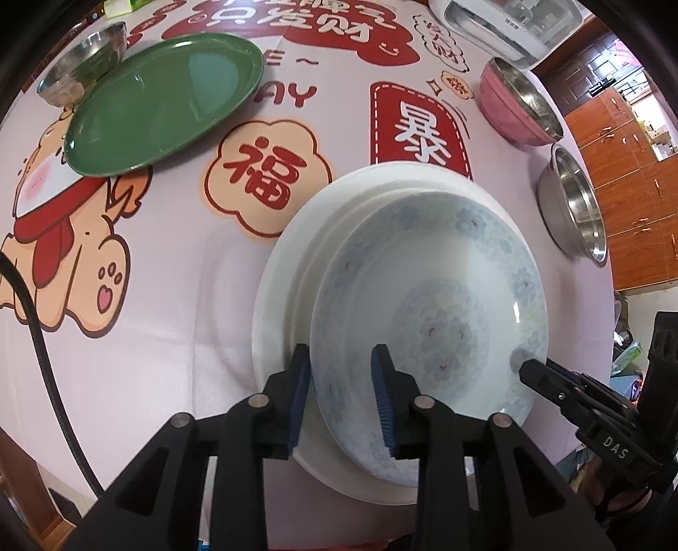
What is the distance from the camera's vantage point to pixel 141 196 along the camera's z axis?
0.12 meters

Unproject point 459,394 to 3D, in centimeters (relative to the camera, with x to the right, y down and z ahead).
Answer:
(8.1, 7.1, 14.9)

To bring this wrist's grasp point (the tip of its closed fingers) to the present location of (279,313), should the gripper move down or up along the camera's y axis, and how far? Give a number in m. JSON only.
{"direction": "up", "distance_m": 0.022}

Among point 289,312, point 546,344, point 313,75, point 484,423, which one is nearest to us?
point 484,423

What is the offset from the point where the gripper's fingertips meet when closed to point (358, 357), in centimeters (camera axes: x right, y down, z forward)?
(1.2, 0.3, 0.4)

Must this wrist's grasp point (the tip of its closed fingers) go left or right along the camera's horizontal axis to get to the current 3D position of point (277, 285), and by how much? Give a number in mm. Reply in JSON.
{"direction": "left", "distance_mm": 28}

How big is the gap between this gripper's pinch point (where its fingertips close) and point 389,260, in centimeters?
6.0

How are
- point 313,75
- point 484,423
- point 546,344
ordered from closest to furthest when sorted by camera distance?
point 484,423 < point 546,344 < point 313,75

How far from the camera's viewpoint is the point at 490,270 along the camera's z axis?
163mm

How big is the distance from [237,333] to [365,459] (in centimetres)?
9.3

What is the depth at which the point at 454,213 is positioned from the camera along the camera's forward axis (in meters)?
0.15

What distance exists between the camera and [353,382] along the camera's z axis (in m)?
0.13

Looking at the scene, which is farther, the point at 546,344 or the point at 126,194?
the point at 546,344

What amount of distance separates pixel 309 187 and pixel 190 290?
9.3 centimetres

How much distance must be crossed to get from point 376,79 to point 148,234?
0.755ft

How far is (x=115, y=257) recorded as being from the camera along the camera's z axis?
0.12m

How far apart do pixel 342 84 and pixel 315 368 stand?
0.720ft

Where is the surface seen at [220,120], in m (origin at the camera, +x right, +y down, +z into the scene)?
(-0.071, -0.102, 0.123)

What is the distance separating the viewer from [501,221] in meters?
0.15

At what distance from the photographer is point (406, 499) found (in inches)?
4.73

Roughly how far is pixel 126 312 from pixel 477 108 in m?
0.38

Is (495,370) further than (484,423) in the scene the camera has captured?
Yes

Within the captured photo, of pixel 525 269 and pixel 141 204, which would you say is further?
pixel 525 269

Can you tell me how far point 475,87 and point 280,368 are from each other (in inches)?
15.29

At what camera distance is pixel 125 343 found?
11.1 cm

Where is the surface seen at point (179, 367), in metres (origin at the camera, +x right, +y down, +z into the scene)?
(-0.086, 0.044, 0.119)

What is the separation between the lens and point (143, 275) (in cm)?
12.0
